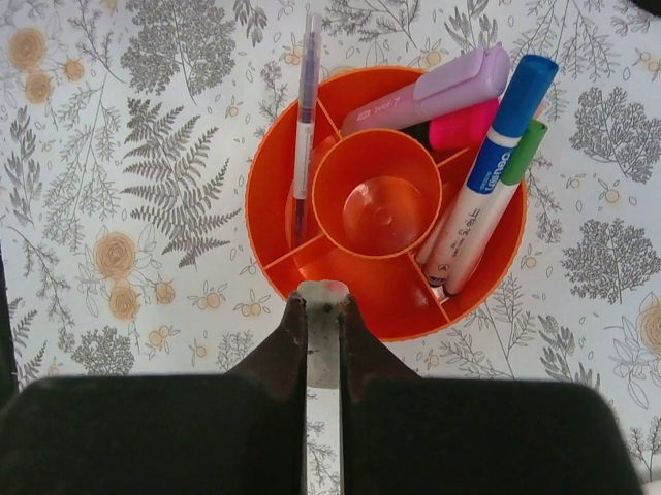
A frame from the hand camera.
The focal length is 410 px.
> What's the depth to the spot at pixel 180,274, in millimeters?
336 millimeters
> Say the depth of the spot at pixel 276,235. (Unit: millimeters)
257 millimeters
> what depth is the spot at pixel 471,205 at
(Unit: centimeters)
20.7 centimeters
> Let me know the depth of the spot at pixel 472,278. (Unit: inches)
9.4 inches
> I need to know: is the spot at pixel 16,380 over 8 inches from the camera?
yes
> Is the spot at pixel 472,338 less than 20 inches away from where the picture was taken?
yes
